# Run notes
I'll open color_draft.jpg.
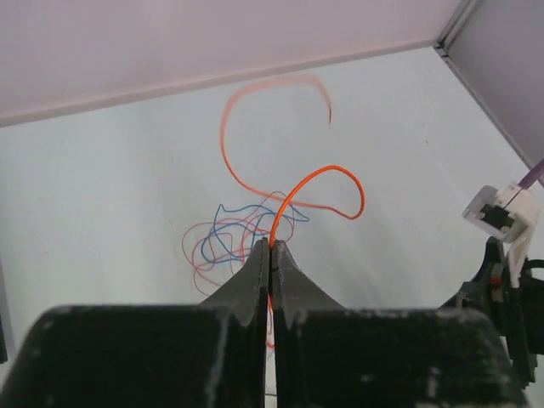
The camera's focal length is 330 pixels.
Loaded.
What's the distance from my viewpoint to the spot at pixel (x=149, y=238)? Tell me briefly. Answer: Around 493 mm.
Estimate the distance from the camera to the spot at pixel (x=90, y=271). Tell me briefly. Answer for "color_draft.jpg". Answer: Estimated at 463 mm.
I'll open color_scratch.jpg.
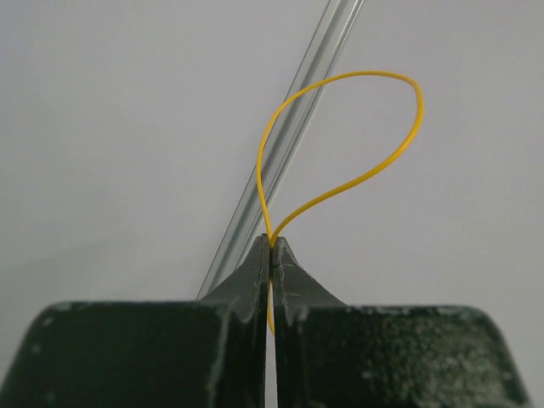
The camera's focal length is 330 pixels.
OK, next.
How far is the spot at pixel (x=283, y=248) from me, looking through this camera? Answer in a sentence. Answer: The depth is 129 mm.
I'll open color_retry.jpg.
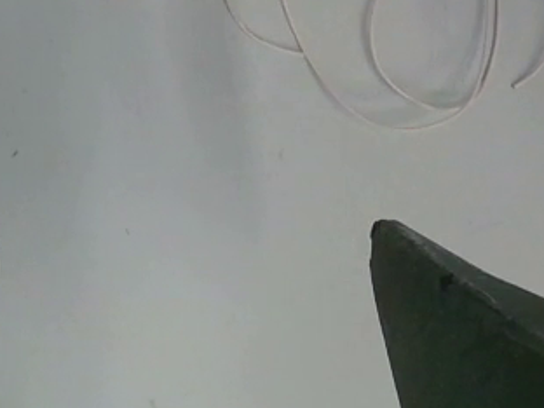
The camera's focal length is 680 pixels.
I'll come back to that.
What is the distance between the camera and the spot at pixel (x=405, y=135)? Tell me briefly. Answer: Approximately 308 mm.
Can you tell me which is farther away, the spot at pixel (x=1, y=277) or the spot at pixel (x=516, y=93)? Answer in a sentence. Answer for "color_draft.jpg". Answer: The spot at pixel (x=516, y=93) is more distant.
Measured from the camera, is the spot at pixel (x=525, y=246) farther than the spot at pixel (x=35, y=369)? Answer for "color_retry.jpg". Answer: yes
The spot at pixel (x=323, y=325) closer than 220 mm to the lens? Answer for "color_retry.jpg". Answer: no
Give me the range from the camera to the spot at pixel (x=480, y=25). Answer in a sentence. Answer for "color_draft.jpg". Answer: The camera is 725 mm from the spot at pixel (x=480, y=25).
